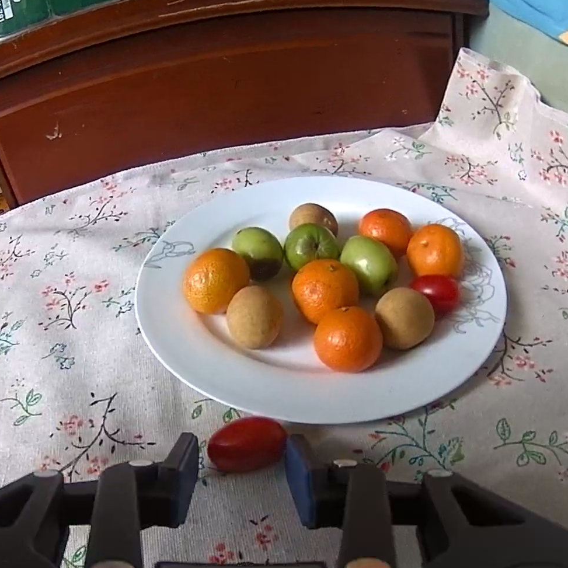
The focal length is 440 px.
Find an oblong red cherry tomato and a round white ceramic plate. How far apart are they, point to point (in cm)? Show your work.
Oblong red cherry tomato: pixel (247, 444), depth ~ 15.9 cm
Round white ceramic plate: pixel (275, 393), depth ~ 17.8 cm
Gap in the image plane ~ 2.1 cm
Depth gap = 17.8 - 15.9 = 1.9 cm
Distance = sqrt(gap in the image plane**2 + depth gap**2) = sqrt(2.1**2 + 1.9**2) = 2.8 cm
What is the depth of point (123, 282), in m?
0.264
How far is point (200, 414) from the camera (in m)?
0.191
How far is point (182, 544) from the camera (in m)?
0.149
